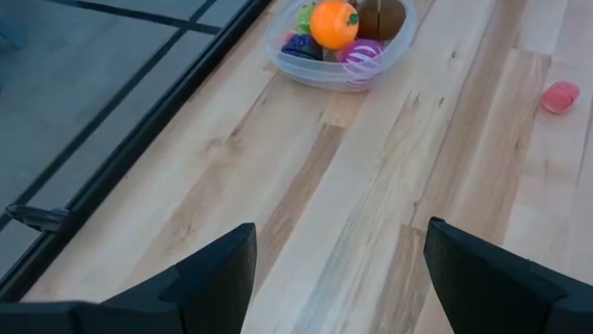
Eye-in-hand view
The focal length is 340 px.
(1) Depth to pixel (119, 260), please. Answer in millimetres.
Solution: 350 millimetres
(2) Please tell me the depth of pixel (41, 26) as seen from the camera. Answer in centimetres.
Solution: 252.0 centimetres
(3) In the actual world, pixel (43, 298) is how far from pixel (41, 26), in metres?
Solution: 2.935 metres
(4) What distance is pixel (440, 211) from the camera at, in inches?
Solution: 12.1 inches
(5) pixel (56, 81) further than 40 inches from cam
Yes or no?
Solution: yes
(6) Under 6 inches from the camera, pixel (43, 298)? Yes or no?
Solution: no
